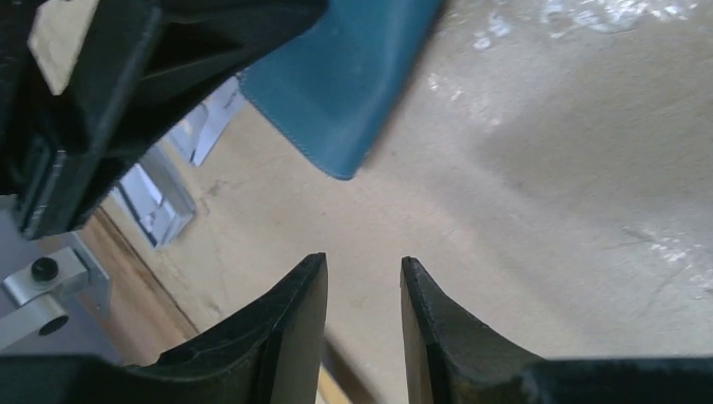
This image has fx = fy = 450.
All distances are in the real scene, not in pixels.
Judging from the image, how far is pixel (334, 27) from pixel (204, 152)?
0.155 meters.
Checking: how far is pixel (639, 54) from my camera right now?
0.124 meters.
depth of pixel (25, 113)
0.136 meters.
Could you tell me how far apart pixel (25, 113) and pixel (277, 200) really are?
0.141 meters.
